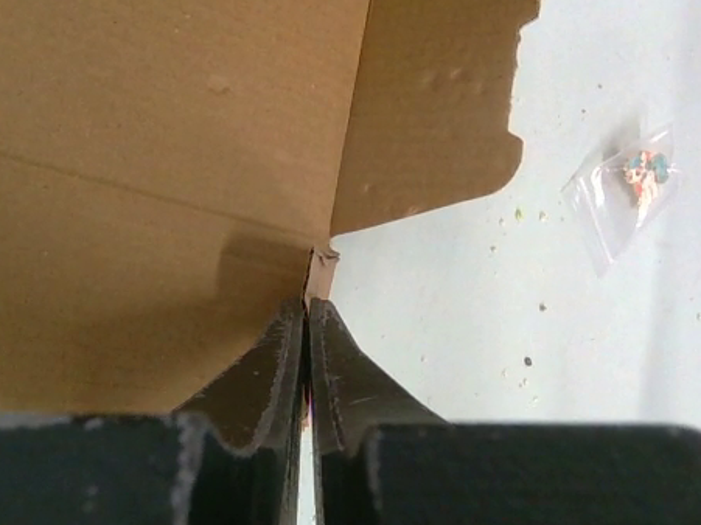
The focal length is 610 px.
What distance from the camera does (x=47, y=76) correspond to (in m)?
0.120

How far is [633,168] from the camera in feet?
0.840

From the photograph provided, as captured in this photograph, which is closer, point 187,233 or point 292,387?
point 292,387

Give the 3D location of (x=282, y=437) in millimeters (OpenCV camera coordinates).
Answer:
(-9, 22, 77)

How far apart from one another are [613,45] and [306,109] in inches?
6.12

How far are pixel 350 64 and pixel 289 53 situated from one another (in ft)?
0.061

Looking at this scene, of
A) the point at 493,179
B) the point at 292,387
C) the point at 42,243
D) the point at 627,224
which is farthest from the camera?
the point at 627,224

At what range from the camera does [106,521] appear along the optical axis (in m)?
0.031

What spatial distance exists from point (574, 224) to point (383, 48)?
11.2 centimetres

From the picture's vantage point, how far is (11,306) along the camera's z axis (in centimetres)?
11.8

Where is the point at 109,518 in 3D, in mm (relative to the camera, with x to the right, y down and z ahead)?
(-12, 13, 31)

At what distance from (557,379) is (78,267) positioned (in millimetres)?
174

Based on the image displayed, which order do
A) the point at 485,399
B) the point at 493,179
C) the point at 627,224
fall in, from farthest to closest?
the point at 627,224 > the point at 485,399 > the point at 493,179

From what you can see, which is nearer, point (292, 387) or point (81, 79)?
point (292, 387)

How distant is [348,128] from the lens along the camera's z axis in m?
0.163

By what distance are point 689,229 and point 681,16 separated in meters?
0.097

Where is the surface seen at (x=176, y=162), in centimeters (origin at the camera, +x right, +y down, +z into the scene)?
(-4.0, -2.3, 13.7)

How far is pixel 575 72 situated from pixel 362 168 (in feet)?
0.391

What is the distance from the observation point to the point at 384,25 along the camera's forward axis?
6.43 inches

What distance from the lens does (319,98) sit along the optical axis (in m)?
0.158

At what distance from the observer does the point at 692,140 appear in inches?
11.26

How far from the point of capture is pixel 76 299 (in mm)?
125

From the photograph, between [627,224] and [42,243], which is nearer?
[42,243]
